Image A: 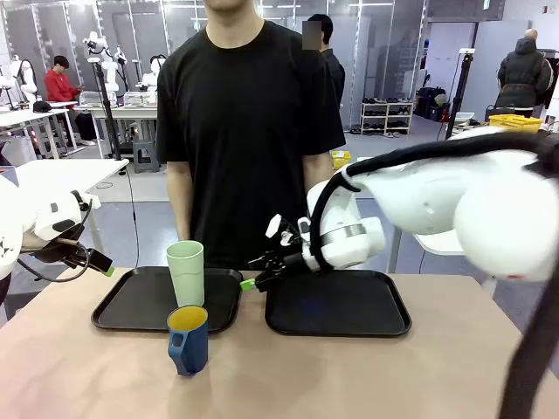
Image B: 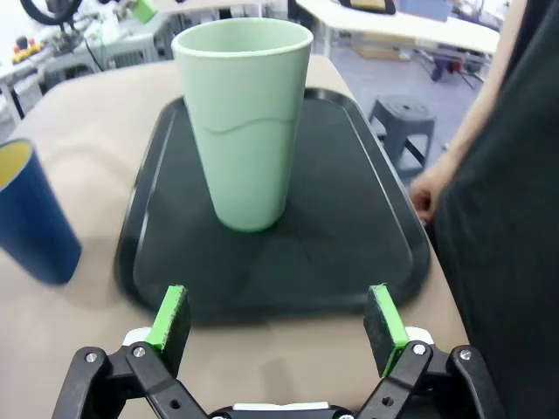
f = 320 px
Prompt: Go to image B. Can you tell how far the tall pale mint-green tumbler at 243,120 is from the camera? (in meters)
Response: 0.182 m

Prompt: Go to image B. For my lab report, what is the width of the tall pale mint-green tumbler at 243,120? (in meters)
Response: 0.074 m

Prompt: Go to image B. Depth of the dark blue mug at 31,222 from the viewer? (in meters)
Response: 0.178 m

